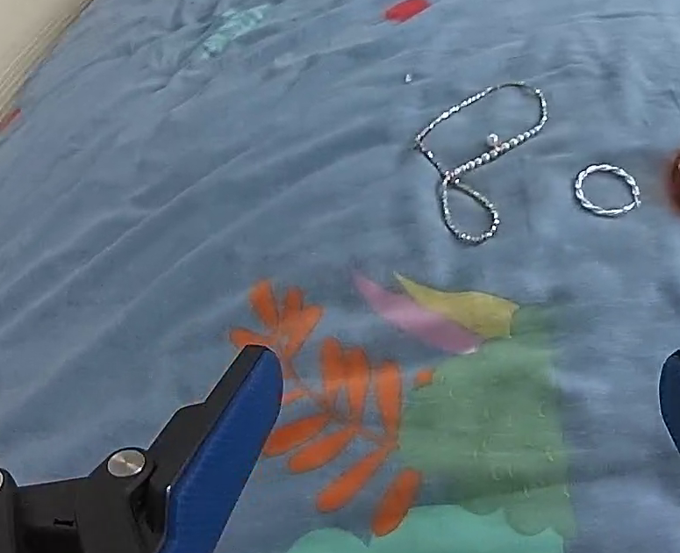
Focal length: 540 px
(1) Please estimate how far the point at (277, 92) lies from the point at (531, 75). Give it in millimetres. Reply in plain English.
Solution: The actual distance between the point at (277, 92) and the point at (531, 75) is close to 202 mm.
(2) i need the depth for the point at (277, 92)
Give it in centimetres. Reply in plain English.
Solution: Along the camera's viewing axis, the point at (277, 92) is 42.0 cm out.
